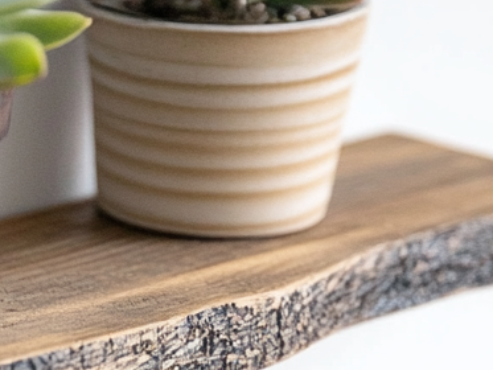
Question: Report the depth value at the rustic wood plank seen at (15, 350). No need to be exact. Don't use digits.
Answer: eighty-five centimetres

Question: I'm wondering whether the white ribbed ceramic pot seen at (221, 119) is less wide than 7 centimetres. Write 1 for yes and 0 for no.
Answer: 0

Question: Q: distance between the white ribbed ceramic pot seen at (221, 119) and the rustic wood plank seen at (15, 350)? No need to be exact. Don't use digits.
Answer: sixteen centimetres

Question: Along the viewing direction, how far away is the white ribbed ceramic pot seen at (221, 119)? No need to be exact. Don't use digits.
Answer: ninety-six centimetres

